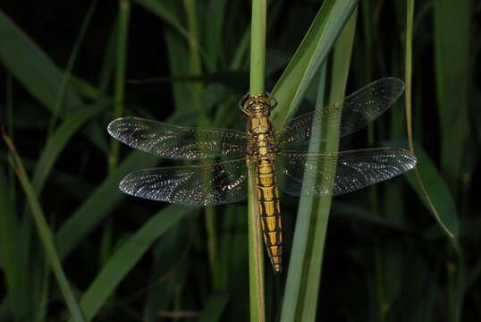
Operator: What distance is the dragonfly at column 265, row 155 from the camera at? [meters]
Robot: 0.261 m
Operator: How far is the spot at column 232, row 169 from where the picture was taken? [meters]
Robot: 0.272 m
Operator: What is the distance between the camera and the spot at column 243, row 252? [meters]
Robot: 0.330 m
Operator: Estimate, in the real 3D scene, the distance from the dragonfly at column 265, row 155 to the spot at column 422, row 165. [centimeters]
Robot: 5.0 cm
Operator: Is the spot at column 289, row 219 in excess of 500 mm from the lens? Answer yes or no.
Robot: no
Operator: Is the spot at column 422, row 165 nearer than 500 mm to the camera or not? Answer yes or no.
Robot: yes
